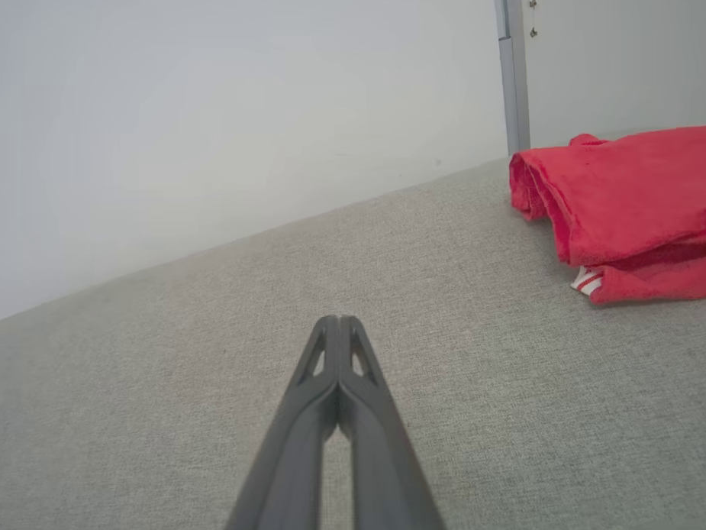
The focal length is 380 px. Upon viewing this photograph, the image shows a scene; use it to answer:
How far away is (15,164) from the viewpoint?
51.6 centimetres

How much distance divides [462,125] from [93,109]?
0.54 metres

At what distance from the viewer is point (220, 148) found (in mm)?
559

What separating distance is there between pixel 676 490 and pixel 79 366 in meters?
0.42

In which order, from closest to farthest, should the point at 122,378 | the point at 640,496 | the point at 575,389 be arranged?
the point at 640,496
the point at 575,389
the point at 122,378

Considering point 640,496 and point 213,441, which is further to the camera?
point 213,441

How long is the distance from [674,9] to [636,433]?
738 millimetres

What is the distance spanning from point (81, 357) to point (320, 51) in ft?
1.55

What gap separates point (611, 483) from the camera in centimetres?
15.7

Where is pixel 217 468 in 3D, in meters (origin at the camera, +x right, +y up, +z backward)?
(-0.077, -0.116, -0.210)

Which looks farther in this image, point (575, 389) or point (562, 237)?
point (562, 237)

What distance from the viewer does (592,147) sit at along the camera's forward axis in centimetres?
28.1

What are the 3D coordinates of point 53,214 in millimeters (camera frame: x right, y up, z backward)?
(-478, 80, -563)

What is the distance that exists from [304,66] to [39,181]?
43.8cm

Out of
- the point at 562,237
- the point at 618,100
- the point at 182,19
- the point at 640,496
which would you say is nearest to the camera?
the point at 640,496

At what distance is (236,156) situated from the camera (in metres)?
0.57

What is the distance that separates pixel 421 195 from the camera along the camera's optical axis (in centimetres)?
38.9

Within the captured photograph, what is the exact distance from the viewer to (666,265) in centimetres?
21.2

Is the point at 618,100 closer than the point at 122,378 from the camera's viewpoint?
No

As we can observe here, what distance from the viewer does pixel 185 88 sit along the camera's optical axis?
0.51 meters

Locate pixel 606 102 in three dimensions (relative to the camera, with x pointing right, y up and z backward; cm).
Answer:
(43.2, 27.7, -64.8)

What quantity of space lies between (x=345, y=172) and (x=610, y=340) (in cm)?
46.4

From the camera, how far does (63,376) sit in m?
0.33
